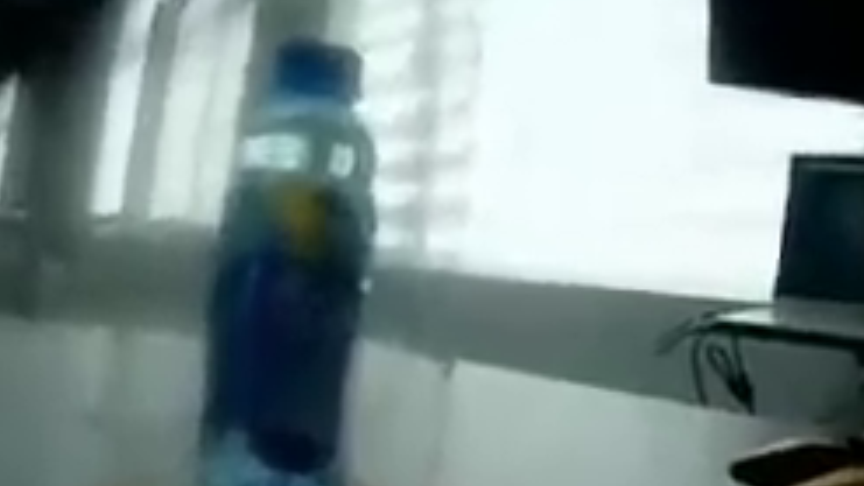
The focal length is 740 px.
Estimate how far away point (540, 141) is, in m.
1.795
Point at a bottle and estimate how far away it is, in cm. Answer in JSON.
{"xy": [299, 208], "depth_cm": 30.0}
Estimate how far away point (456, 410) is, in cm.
78.9
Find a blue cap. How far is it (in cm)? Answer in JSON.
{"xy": [306, 68], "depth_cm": 31.1}
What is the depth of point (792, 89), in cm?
88.5
